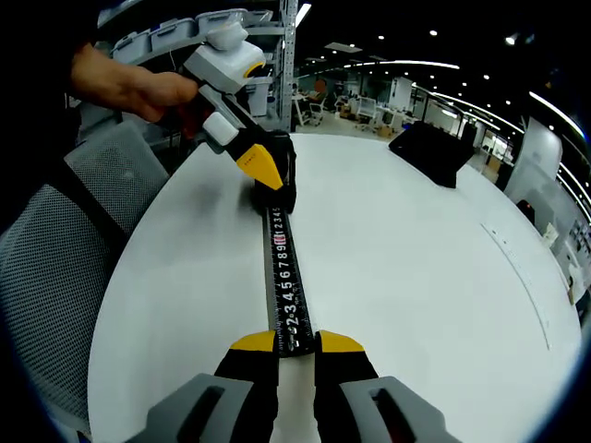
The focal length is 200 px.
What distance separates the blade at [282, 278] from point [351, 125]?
~4.49 meters

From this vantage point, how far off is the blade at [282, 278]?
~0.15 meters

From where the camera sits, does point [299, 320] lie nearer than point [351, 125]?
Yep

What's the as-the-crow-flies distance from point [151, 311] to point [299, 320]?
~0.13 meters

